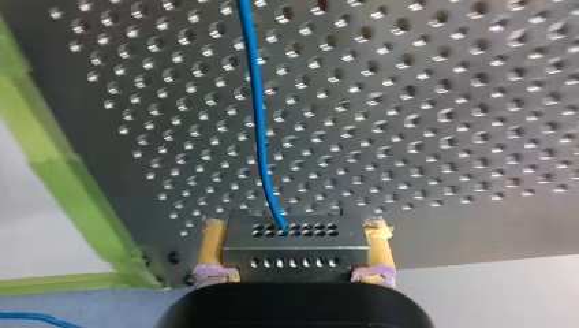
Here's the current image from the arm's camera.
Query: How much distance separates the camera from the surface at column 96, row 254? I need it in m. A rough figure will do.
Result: About 0.37 m
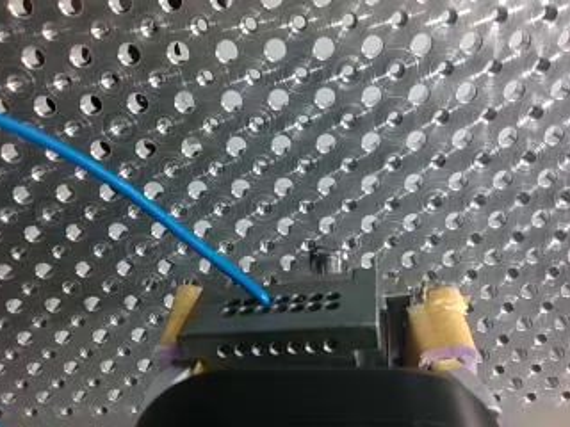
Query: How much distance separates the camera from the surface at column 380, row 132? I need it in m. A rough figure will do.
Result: About 0.28 m
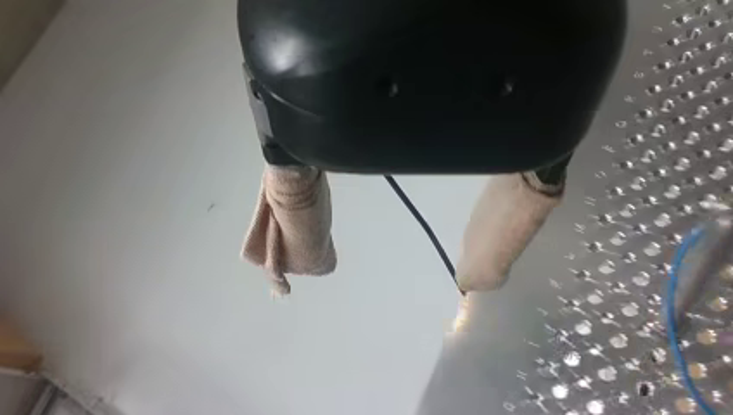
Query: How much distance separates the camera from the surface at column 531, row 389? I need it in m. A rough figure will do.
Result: About 0.31 m
